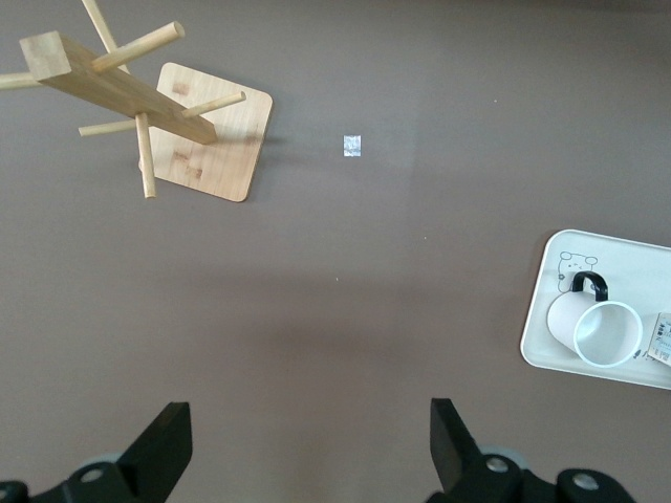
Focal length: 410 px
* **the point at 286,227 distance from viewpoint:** 60.7 centimeters
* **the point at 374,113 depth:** 58.5 centimeters
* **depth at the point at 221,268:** 61.4 centimeters
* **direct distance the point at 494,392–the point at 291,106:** 54.1 centimeters
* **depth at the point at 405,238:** 61.1 centimeters
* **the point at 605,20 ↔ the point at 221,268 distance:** 65.8 centimeters
